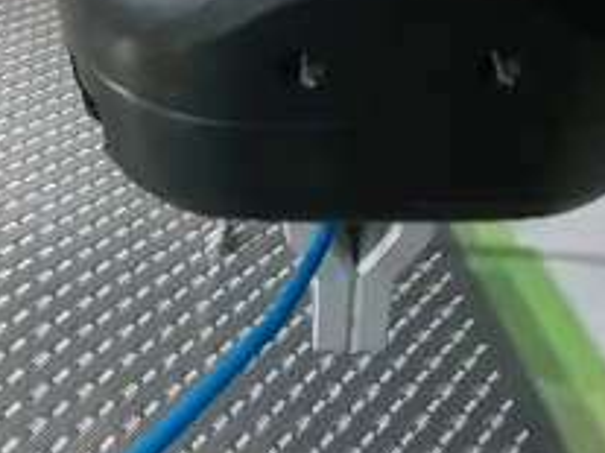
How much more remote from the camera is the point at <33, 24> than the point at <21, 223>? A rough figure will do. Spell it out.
twenty centimetres
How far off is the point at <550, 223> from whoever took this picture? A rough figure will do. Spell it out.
sixty centimetres
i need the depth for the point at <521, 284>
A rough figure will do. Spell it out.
fifty-four centimetres
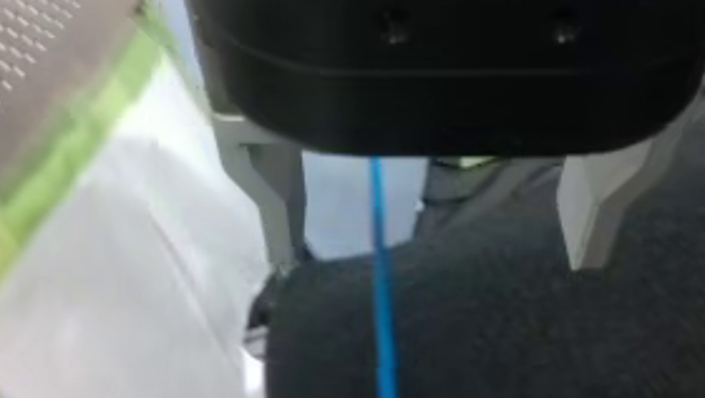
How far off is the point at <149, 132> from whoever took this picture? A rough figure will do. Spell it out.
sixty-five centimetres
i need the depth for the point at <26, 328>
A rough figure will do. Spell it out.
forty-three centimetres
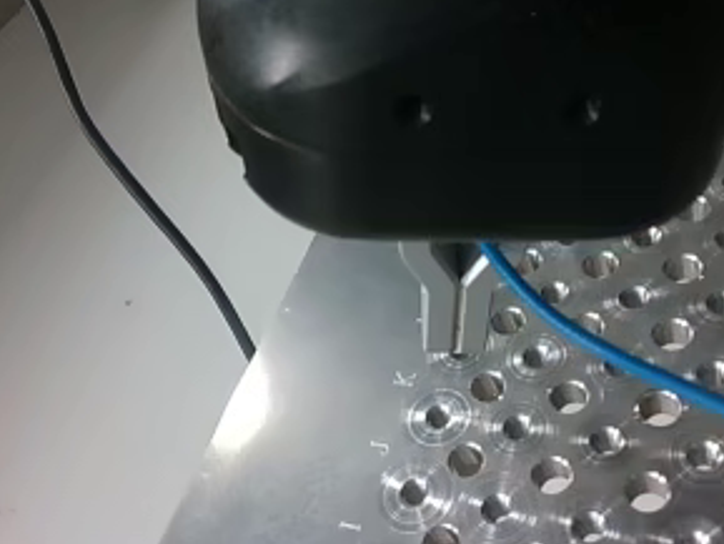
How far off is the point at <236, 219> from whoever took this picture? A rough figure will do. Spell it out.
one hundred thirty centimetres
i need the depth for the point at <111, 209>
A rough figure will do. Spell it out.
one hundred fifty-one centimetres
